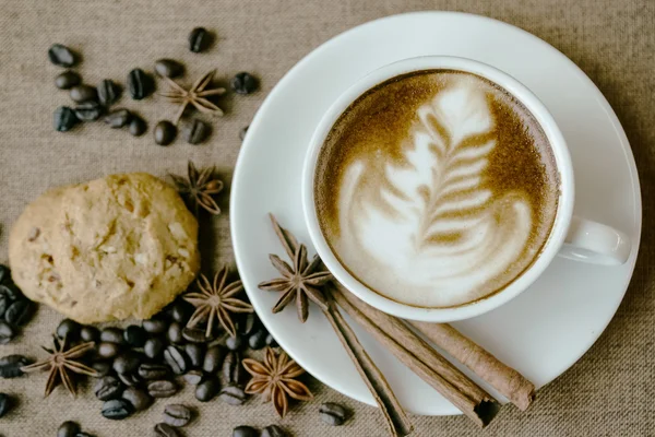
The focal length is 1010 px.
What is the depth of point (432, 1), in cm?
40.8
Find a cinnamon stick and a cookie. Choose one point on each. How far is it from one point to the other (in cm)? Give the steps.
Cinnamon stick: at (420, 357), depth ~ 37.1 cm
Cookie: at (105, 249), depth ~ 39.6 cm
Difference across the image ~ 12.7 cm
Depth difference = 39.6 - 37.1 = 2.5 cm
Straight-line distance = sqrt(difference across the image**2 + depth difference**2) = sqrt(12.7**2 + 2.5**2) = 12.9 cm
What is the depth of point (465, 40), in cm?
36.2
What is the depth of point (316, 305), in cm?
38.0
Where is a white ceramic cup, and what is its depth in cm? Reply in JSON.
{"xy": [558, 239], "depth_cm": 32.8}
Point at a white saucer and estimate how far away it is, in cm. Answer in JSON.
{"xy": [502, 330], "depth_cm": 36.8}
